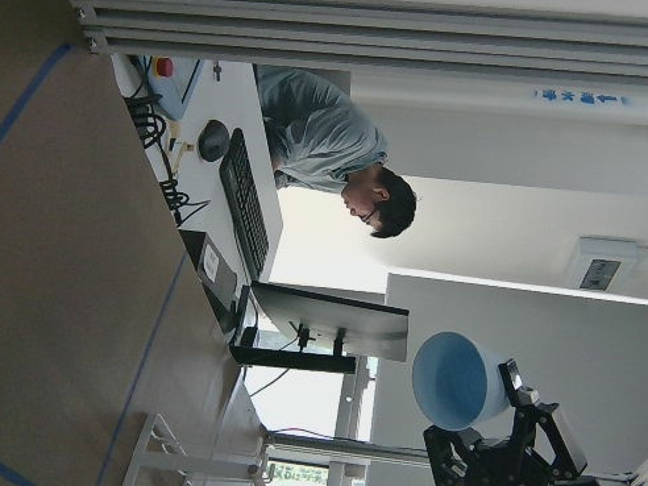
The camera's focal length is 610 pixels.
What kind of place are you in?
I'm in an indoor workspace, like an office or lab, with a desk and computer equipment.
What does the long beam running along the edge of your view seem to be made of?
It seems to be made of metal, probably aluminium.
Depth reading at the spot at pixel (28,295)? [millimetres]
592 mm
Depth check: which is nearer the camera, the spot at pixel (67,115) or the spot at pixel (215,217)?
The spot at pixel (67,115)
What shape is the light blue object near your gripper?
It is round and hollow, with a circular open end.
